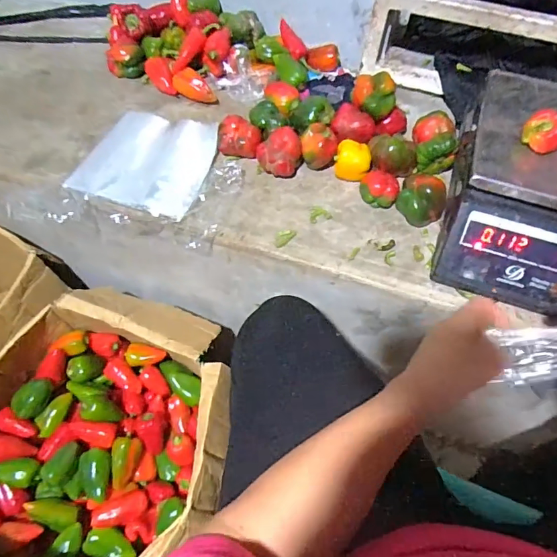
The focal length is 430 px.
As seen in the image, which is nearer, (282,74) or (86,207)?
(86,207)

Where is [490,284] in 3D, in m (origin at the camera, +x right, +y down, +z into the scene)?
(0.253, 0.008, 0.507)

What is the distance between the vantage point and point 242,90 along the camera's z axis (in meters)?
0.720

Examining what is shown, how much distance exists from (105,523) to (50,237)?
44.8cm

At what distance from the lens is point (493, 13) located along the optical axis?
0.611 metres

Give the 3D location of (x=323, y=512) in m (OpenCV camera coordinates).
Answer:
(0.032, 0.168, 0.306)

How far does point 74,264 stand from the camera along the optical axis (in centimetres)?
79.2

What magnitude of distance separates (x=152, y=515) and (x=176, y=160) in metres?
0.531

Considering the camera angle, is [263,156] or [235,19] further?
[235,19]

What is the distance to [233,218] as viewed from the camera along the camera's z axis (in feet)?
1.874

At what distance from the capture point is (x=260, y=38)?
2.373 ft

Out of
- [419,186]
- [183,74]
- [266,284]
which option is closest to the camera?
[419,186]

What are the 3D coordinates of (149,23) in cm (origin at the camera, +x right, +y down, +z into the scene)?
(-21.9, -43.6, 72.7)

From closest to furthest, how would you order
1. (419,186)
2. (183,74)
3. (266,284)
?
1. (419,186)
2. (266,284)
3. (183,74)

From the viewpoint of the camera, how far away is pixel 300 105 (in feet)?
2.145

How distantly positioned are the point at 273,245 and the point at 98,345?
365 millimetres

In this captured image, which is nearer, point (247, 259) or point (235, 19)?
point (247, 259)

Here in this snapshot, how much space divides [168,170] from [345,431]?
1.468 feet

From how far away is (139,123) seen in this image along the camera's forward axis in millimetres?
659

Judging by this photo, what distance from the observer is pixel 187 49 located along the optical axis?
27.71 inches

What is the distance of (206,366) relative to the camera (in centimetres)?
60.4

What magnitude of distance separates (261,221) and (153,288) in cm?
31.5

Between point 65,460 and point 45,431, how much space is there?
0.069m
